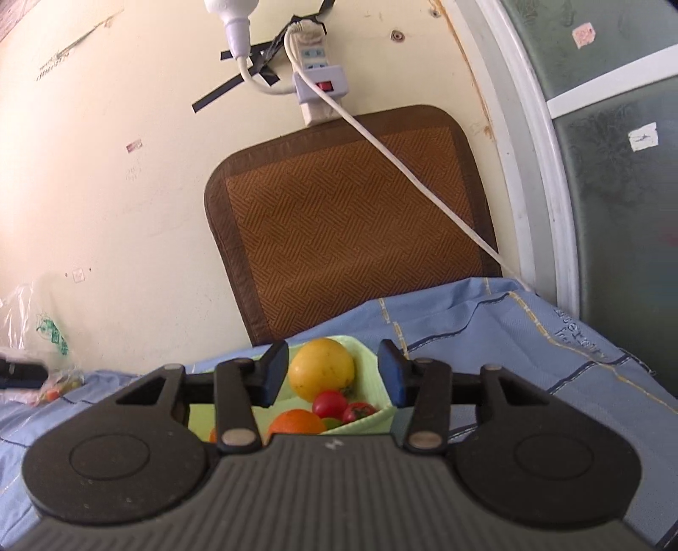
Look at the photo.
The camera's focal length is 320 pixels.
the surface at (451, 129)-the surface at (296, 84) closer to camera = the surface at (296, 84)
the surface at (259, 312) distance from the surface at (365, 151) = 26 cm
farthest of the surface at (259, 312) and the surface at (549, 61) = the surface at (259, 312)
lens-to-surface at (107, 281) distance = 45 cm
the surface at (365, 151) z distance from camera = 39 cm
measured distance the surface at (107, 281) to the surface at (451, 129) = 60 cm
